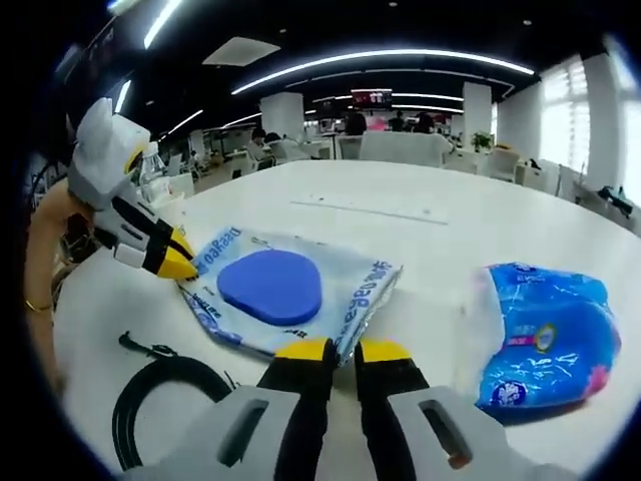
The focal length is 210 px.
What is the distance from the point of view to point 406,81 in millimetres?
4068

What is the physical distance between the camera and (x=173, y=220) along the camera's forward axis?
8.42 inches

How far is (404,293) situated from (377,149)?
1.288 meters

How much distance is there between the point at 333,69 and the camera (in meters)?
3.816

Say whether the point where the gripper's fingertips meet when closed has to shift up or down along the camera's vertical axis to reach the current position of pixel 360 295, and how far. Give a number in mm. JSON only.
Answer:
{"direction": "up", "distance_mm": 20}

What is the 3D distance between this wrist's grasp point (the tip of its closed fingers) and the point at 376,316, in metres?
0.035

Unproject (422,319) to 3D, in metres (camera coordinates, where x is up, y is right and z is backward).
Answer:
(-0.058, 0.064, -0.151)

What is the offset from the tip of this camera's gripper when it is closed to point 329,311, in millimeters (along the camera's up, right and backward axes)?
(7, -19, -21)

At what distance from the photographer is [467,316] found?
0.479 feet

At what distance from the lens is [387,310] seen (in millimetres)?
163

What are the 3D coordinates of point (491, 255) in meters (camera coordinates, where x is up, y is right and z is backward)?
(-0.013, 0.191, -0.219)

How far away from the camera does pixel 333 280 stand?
174 millimetres

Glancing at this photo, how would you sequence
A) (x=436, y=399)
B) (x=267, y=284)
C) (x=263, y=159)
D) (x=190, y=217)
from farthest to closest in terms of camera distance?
(x=263, y=159), (x=190, y=217), (x=267, y=284), (x=436, y=399)

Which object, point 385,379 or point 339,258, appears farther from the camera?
point 339,258

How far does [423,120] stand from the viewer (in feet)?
7.279

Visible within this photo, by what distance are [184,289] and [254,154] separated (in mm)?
3451

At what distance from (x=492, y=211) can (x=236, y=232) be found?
45.3 centimetres

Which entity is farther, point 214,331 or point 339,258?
point 339,258

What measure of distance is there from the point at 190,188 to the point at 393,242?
7.087 ft

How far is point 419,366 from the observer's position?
0.115m

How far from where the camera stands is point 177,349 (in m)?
0.120

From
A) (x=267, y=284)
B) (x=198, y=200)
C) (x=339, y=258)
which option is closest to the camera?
(x=267, y=284)

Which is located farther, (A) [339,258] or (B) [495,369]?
(A) [339,258]

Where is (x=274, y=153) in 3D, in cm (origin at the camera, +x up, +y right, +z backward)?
(137.8, -98.0, -290.0)

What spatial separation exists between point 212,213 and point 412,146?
133.6cm

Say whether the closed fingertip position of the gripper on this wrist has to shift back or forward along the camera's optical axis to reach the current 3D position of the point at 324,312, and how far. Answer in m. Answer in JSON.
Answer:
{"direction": "forward", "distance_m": 0.022}
